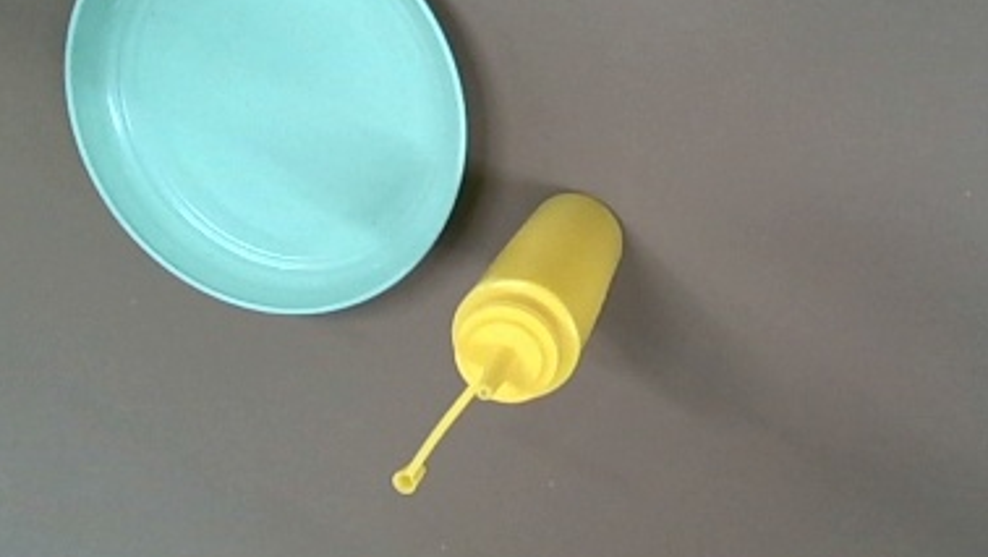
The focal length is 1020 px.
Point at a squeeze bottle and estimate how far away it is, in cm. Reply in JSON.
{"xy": [526, 317], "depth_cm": 36.2}
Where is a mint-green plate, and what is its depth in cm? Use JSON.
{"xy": [265, 95], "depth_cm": 49.2}
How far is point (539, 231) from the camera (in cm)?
43.6
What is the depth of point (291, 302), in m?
0.512
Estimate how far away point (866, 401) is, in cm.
50.8
